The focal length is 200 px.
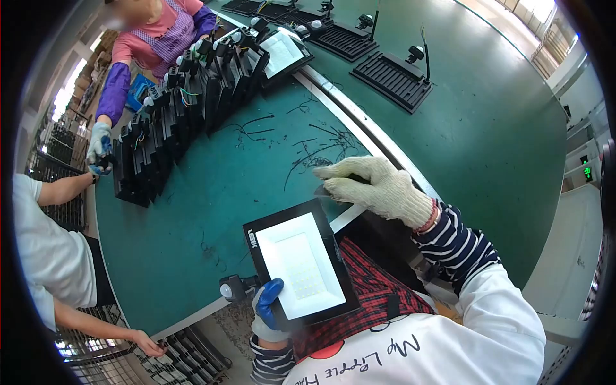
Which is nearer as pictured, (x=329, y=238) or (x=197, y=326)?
(x=329, y=238)

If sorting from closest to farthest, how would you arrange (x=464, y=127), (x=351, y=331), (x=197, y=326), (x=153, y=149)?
(x=351, y=331), (x=153, y=149), (x=464, y=127), (x=197, y=326)

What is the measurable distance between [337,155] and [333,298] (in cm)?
24.9

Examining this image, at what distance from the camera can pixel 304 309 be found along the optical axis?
0.259 meters

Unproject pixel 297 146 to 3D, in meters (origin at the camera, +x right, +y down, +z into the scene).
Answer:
(-0.039, -0.086, 0.382)

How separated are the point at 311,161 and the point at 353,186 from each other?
0.138 m

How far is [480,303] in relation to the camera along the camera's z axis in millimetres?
164

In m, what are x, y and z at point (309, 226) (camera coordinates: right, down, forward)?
(-0.012, 0.056, 0.305)

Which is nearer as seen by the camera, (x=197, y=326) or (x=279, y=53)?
(x=279, y=53)

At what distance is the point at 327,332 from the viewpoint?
1.042ft

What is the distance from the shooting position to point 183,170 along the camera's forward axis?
40.1 cm

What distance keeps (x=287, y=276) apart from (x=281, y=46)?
1.652ft

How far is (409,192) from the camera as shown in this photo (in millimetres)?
246

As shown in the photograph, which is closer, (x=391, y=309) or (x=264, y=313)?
(x=264, y=313)

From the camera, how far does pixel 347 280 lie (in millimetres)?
268

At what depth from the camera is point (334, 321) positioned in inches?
13.24

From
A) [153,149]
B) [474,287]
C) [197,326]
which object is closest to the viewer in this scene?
[474,287]

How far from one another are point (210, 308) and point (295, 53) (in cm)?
59.9

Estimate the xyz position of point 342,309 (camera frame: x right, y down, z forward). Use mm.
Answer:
(38, 178, 256)

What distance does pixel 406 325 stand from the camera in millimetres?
214

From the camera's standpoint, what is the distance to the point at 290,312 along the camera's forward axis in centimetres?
25.7

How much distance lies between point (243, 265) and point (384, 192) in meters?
0.282

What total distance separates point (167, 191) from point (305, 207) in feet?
1.215
